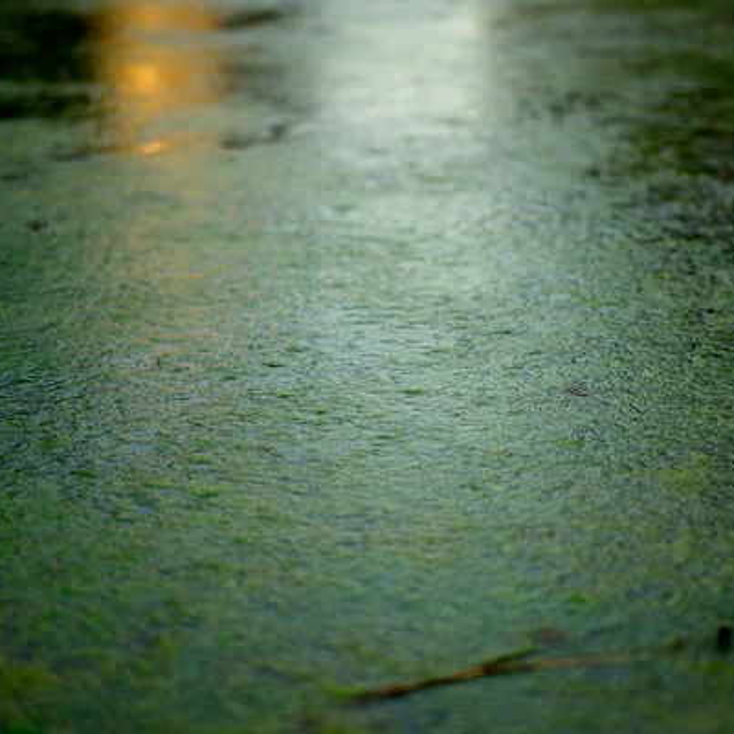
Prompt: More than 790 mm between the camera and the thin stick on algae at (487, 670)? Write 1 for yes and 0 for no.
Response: 1

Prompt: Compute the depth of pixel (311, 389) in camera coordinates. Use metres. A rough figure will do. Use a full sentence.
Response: From the viewpoint of this photo, pixel (311, 389) is 1.75 m away.

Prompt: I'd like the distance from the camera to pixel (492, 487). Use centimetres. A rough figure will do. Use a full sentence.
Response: Relative to the camera, pixel (492, 487) sits at a depth of 154 cm.

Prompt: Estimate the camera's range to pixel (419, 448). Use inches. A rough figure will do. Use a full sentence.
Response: From the viewpoint of this photo, pixel (419, 448) is 64 in away.

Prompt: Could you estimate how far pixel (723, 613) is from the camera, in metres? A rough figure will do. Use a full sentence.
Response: From where the picture was taken, pixel (723, 613) is about 1.34 m away.

